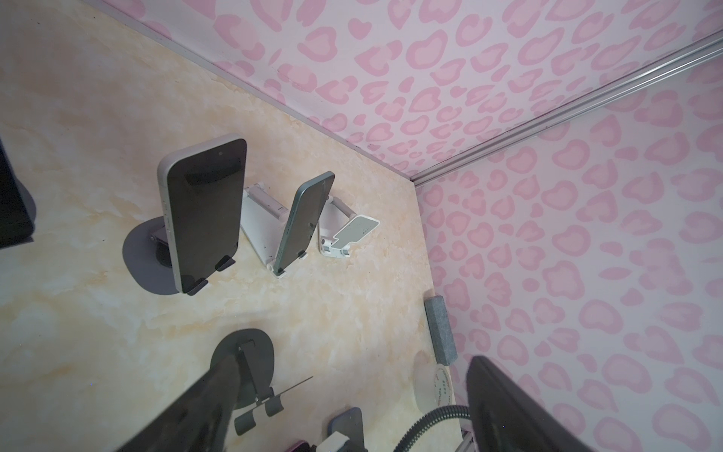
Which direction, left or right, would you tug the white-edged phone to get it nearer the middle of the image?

right

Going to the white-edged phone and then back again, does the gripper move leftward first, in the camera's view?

yes

